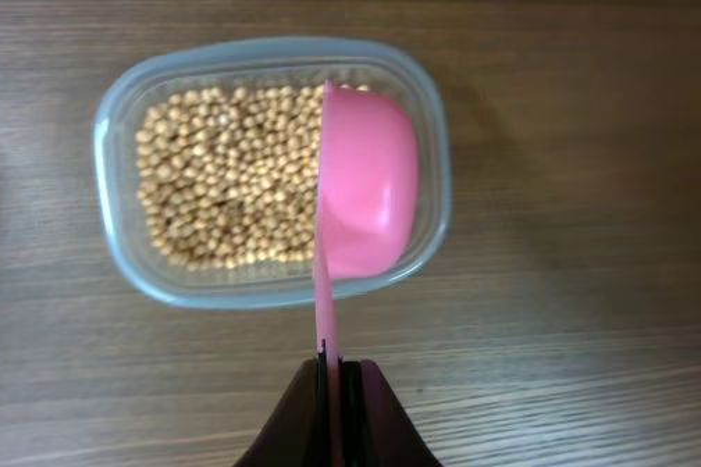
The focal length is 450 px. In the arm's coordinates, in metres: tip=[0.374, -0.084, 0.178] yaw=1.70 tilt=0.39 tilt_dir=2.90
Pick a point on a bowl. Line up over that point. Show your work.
Bowl: pixel (299, 61)
Going straight down, the gripper lands at: (302, 266)
Error right in the image ≈ -0.002 m
Error up in the image ≈ 0.098 m
Image right, in the arm's axes = (cos(yaw), sin(yaw)) = (cos(1.70), sin(1.70)) = (-0.129, 0.992)
Image up, in the arm's axes = (-sin(yaw), cos(yaw)) = (-0.992, -0.129)
Move = error right × image right + error up × image up = -0.002 × (-0.129, 0.992) + 0.098 × (-0.992, -0.129) = (-0.097, -0.015) m
New position = tip + move = (0.374, -0.084) + (-0.097, -0.015) = (0.277, -0.099) m
Length of the move = √((-0.097)² + (-0.015)²) = 0.098 m
Lined up to begin with (within 0.02 m)? 0.098 ≥ 0.02, so no
